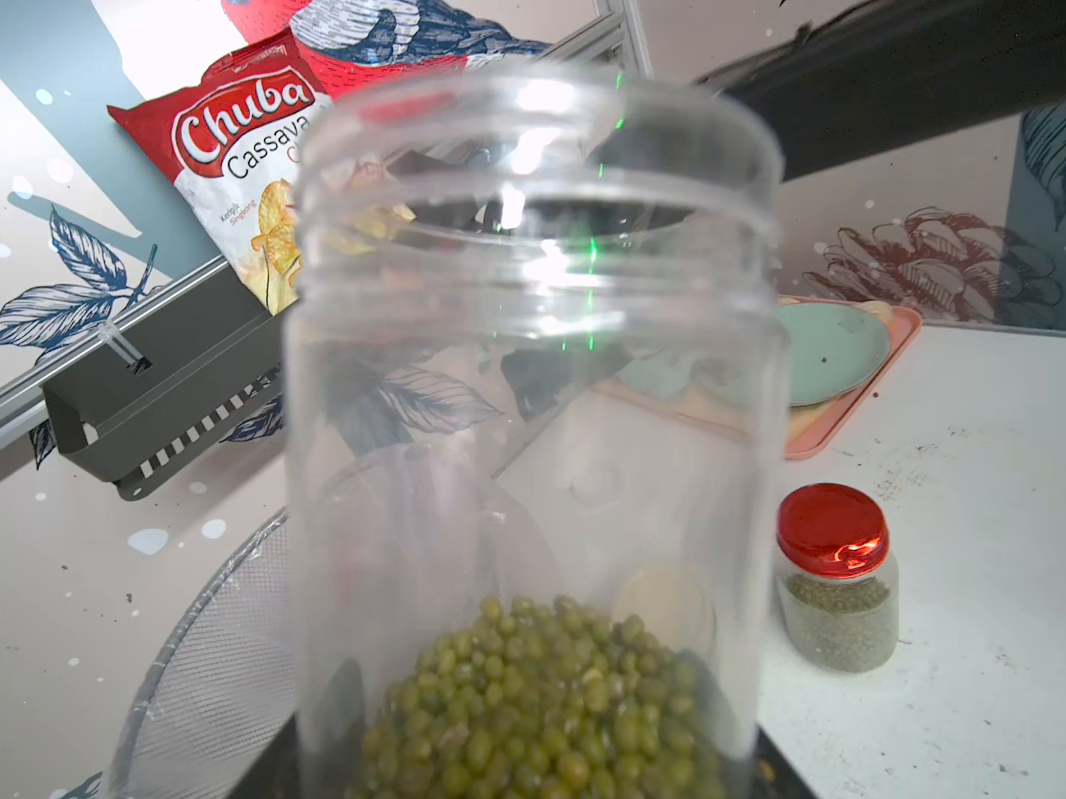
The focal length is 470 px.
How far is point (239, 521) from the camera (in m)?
0.573
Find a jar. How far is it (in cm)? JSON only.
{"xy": [833, 559], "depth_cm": 29.9}
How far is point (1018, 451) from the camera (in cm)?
42.9
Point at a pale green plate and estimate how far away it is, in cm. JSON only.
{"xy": [838, 338], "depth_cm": 59.9}
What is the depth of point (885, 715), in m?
0.340
